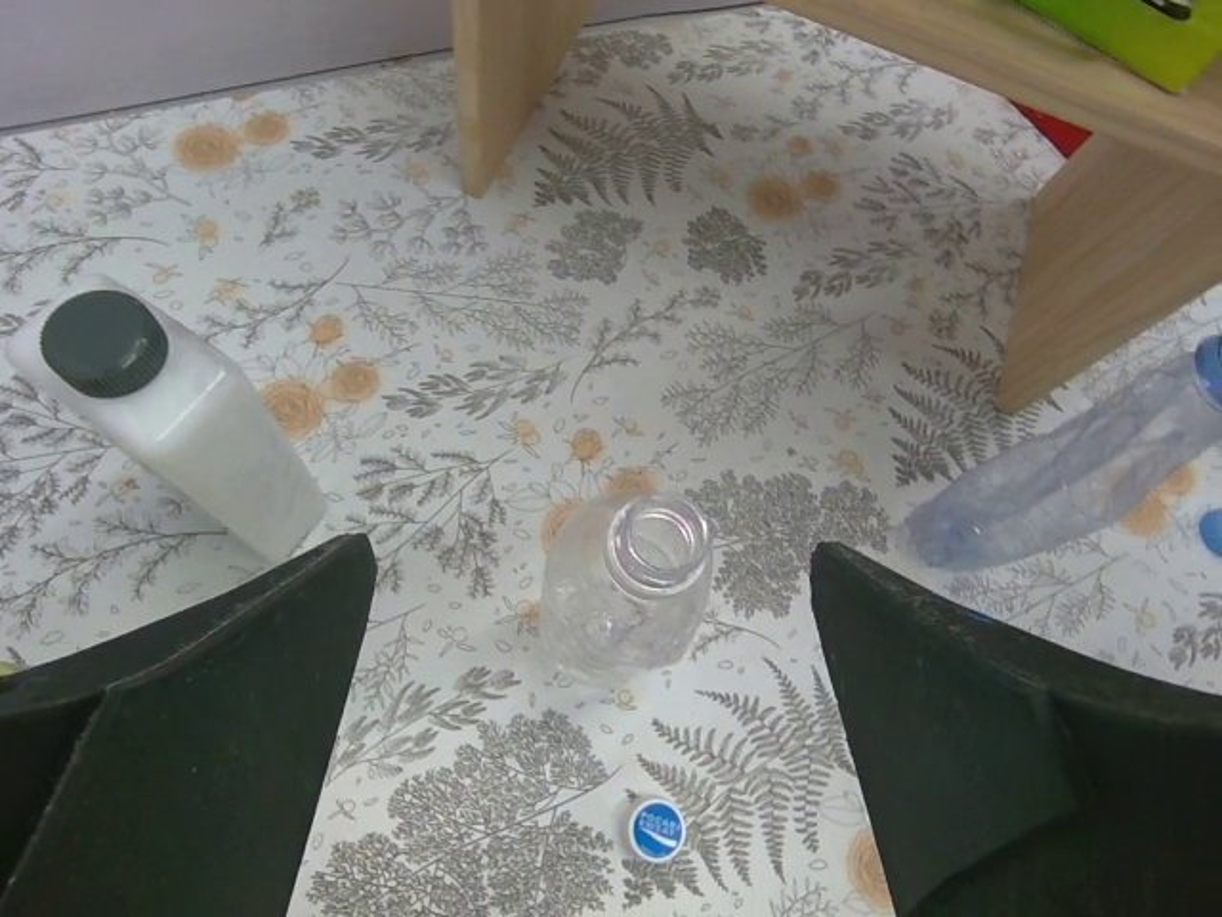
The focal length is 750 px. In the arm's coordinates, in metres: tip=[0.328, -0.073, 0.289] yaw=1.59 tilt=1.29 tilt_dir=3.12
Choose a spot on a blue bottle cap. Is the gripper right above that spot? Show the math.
Blue bottle cap: pixel (655, 830)
Where the gripper would land: (523, 701)
Gap right in the image ≈ 0.067 m
Gap up in the image ≈ -0.061 m
Image right, in the arm's axes = (cos(yaw), sin(yaw)) = (cos(1.59), sin(1.59)) = (-0.019, 1.000)
Image up, in the arm's axes = (-sin(yaw), cos(yaw)) = (-1.000, -0.019)
Move = gap right × image right + gap up × image up = 0.067 × (-0.019, 1.000) + (-0.061) × (-1.000, -0.019) = (0.060, 0.068) m
New position = tip + move = (0.328, -0.073) + (0.060, 0.068) = (0.388, -0.005) m
Length of the move = √(0.060² + 0.068²) = 0.091 m
Lined up (within 0.02 m)? 0.091 ≥ 0.02, so no
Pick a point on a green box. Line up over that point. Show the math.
Green box: pixel (1169, 48)
Where the gripper would land: (523, 701)
Gap right in the image ≈ 0.232 m
Gap up in the image ≈ 0.226 m
Image right, in the arm's axes = (cos(yaw), sin(yaw)) = (cos(1.59), sin(1.59)) = (-0.019, 1.000)
Image up, in the arm's axes = (-sin(yaw), cos(yaw)) = (-1.000, -0.019)
Move = gap right × image right + gap up × image up = 0.232 × (-0.019, 1.000) + 0.226 × (-1.000, -0.019) = (-0.230, 0.228) m
New position = tip + move = (0.328, -0.073) + (-0.230, 0.228) = (0.098, 0.155) m
Length of the move = √((-0.230)² + 0.228²) = 0.324 m
Lined up to begin with (within 0.02 m)? 0.324 ≥ 0.02, so no
